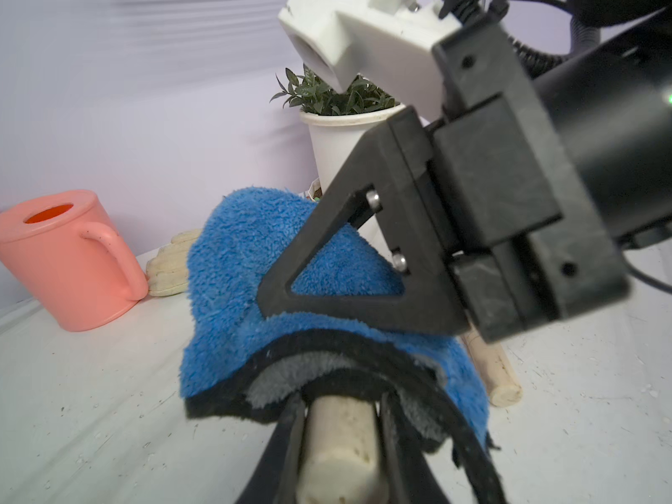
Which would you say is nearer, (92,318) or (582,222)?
(582,222)

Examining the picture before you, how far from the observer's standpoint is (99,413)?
25.0cm

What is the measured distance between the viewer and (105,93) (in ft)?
1.221

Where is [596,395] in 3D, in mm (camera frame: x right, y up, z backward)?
(191, -98, -202)

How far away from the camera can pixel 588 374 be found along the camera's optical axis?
0.702 ft

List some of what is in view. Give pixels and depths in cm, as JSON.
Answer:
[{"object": "sickle handle", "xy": [338, 450], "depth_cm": 6.8}, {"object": "rag", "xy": [232, 271], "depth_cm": 11.7}]

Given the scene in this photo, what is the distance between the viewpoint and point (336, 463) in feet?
0.217

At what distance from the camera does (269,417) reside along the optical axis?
0.293 ft

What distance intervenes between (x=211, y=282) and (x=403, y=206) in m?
0.079

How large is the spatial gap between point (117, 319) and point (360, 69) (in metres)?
0.368

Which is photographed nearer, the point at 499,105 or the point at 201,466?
the point at 499,105

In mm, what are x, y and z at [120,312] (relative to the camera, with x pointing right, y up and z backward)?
(-248, -65, -337)

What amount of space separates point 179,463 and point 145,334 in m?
0.150

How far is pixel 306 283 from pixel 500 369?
17.1cm

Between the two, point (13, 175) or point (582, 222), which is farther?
point (13, 175)

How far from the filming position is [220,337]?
0.361 feet

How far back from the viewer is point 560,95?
75mm

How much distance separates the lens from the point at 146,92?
0.392 metres
